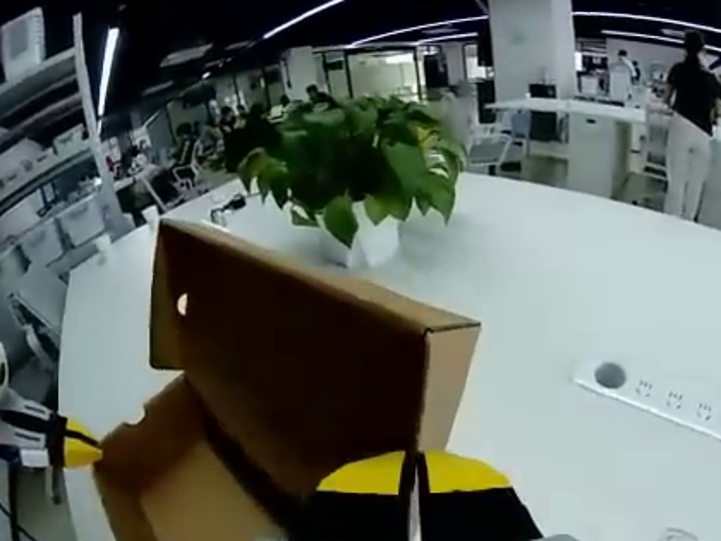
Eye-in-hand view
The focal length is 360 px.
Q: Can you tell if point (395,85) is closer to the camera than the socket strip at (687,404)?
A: nope
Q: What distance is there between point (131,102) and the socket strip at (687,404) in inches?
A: 279.3 inches
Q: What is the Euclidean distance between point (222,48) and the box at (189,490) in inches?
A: 271.9 inches
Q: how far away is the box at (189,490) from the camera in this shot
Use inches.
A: 12.1 inches
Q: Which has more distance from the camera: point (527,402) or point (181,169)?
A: point (181,169)
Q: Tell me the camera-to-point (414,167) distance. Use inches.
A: 19.7 inches
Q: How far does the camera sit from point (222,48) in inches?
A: 207.3 inches
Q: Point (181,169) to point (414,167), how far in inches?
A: 211.2 inches
